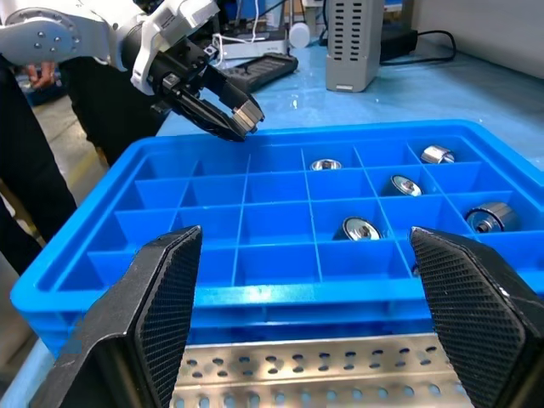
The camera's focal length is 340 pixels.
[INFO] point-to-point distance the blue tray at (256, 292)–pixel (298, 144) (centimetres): 20
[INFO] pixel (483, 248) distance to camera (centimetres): 8
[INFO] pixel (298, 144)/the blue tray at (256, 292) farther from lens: pixel (298, 144)
